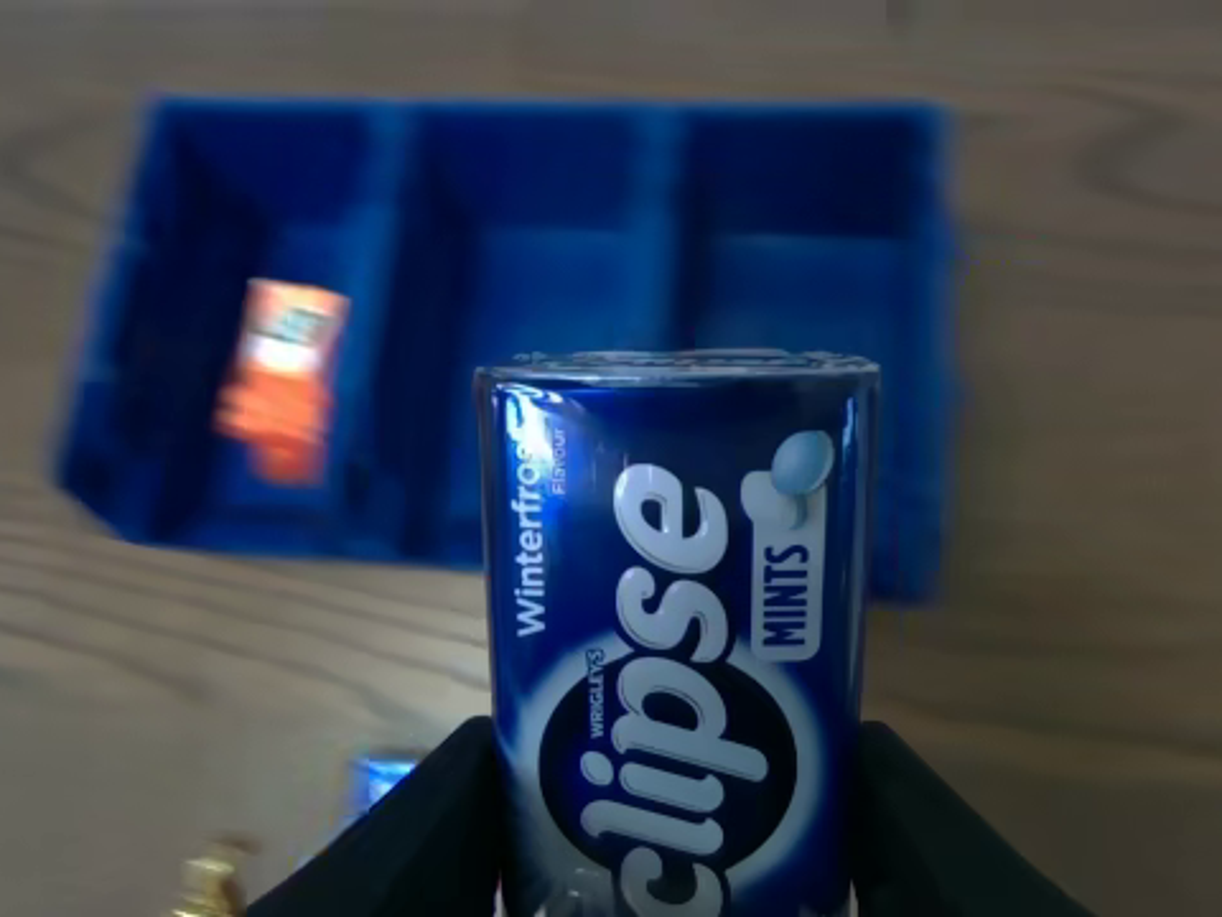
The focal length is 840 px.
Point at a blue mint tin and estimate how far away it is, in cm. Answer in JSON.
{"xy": [675, 587], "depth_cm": 7.1}
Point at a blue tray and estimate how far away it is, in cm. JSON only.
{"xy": [446, 472], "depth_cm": 34.4}
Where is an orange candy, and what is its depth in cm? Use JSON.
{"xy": [291, 380], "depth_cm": 31.9}
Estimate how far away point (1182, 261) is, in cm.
35.1
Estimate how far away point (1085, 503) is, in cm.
32.7
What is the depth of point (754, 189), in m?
0.326
